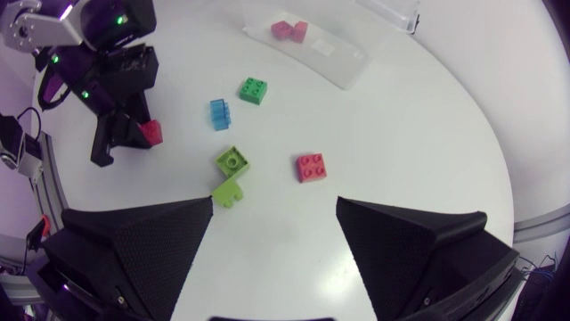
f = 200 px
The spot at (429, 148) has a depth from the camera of 29.9 cm.
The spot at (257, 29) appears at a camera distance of 32.4 cm.
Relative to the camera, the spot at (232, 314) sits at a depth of 19.5 cm.
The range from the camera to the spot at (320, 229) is 24.4 cm.
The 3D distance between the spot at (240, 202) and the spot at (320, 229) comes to 10.8 cm.
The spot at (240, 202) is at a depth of 24.9 cm.
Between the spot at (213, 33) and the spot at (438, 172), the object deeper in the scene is the spot at (213, 33).
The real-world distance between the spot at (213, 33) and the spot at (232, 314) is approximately 48.9 cm.
